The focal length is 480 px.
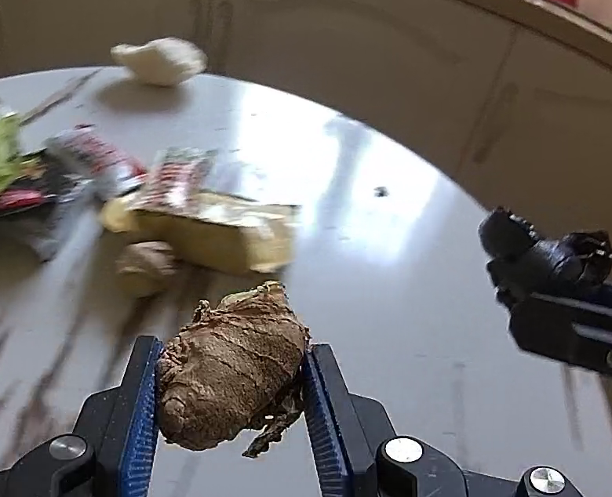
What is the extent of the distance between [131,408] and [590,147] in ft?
2.68

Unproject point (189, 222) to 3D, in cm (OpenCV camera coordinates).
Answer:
(-5.9, -1.3, 25.3)

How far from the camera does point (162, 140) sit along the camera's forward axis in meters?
0.34

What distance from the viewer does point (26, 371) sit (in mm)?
200

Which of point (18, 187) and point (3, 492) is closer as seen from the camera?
point (3, 492)

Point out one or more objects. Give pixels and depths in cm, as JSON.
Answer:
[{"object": "brown crumpled wad", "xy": [229, 376], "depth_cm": 10.9}, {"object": "red-and-white wrapper", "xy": [178, 175], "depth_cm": 30.0}, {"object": "yellow packet", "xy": [220, 234], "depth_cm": 25.4}, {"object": "white wad", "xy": [158, 62], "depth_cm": 37.7}, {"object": "dark packet", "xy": [37, 198], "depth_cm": 24.8}, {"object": "small brown ball", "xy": [143, 268], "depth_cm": 24.3}]

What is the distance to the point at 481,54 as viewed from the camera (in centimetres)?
65.7

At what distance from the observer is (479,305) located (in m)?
0.29

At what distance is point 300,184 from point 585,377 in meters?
0.22

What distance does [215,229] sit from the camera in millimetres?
253

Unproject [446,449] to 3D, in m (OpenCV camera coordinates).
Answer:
(0.069, 0.094, 0.220)

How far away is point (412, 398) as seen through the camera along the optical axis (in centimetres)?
23.6

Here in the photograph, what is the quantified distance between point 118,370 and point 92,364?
1.3cm

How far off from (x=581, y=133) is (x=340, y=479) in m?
0.79

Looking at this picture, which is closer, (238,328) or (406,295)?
(238,328)

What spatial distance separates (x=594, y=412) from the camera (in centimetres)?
24.8

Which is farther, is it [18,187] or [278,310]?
[18,187]

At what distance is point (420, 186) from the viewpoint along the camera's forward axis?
362 mm
